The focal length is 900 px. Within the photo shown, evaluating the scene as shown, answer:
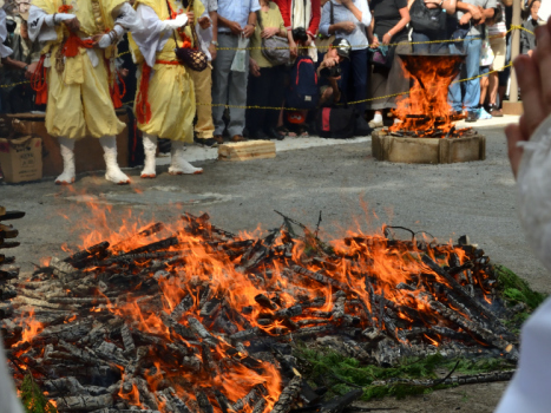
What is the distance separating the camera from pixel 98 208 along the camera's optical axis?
306 inches

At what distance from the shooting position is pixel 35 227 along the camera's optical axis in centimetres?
702

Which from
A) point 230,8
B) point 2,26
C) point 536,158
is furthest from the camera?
point 230,8

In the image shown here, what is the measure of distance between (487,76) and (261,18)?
475 centimetres

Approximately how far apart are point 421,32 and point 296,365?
31.8 feet

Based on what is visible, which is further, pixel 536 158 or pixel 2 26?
pixel 2 26

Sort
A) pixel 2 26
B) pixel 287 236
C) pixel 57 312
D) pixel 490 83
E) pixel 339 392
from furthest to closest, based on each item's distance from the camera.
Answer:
pixel 490 83 → pixel 2 26 → pixel 287 236 → pixel 57 312 → pixel 339 392

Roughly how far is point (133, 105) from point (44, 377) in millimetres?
6367

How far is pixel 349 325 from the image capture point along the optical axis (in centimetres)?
454

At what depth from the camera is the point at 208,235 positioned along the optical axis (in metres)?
5.60

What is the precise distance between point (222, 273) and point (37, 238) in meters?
2.23

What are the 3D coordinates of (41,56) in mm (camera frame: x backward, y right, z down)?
(-8948, -2303, -1482)

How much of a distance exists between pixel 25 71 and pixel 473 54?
7.16 metres

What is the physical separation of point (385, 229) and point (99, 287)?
178cm

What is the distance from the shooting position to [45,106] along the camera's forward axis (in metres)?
10.4

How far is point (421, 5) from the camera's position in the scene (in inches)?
512

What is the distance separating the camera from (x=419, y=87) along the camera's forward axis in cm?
1082

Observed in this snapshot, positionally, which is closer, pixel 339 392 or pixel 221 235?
pixel 339 392

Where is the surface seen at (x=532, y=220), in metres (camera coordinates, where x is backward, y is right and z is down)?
(-1.10, 0.31, 0.02)

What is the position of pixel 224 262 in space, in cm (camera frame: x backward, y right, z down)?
(-514, -29, 32)

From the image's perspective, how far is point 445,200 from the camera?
26.8 feet

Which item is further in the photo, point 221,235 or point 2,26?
point 2,26

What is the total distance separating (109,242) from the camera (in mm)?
5680
